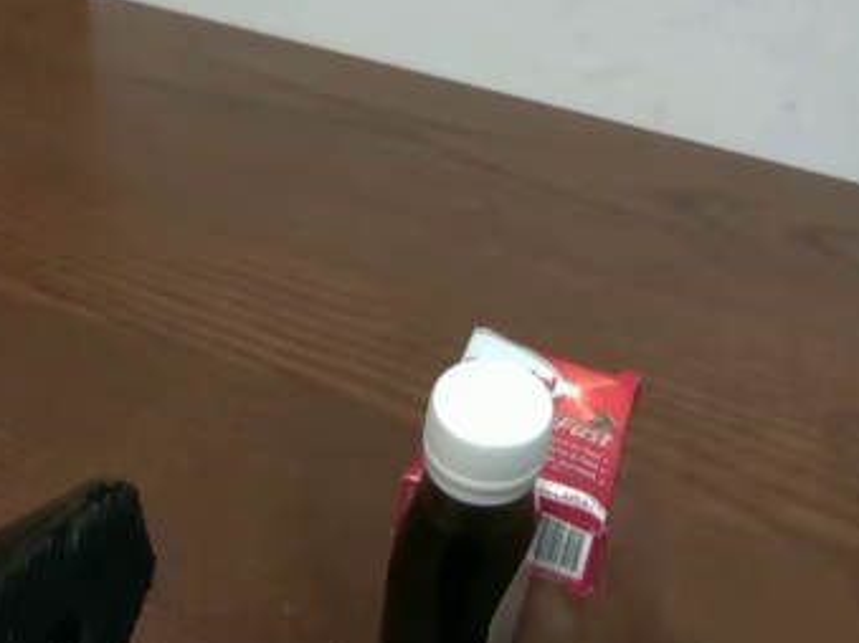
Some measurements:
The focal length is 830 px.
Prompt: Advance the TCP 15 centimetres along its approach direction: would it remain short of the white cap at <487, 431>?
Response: No

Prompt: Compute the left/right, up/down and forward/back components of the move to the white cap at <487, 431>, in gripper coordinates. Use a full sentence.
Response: Measured from the fingertips in gripper coordinates, the white cap at <487, 431> lies 0.7 centimetres to the left, 5.1 centimetres down and 7.6 centimetres forward.

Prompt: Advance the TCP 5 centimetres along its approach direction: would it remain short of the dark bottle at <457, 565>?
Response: Yes

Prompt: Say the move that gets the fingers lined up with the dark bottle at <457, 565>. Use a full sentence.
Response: For a straight-on approach to the dark bottle at <457, 565>, shift the end effector 1.4 centimetres to the left and 8.7 centimetres down.

